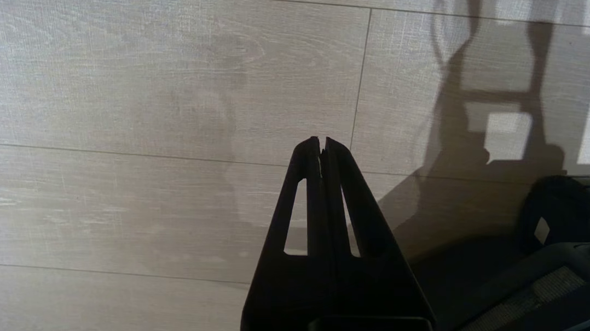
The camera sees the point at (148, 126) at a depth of 17.5 inches.
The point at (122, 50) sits 16.1 inches from the camera.
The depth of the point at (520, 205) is 19.1 inches.
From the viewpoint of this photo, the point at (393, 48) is 16.0 inches away.
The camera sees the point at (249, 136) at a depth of 17.6 inches.
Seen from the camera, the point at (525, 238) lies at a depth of 18.4 inches.
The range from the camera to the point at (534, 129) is 17.4 inches.
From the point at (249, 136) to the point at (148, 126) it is 5.1 inches.
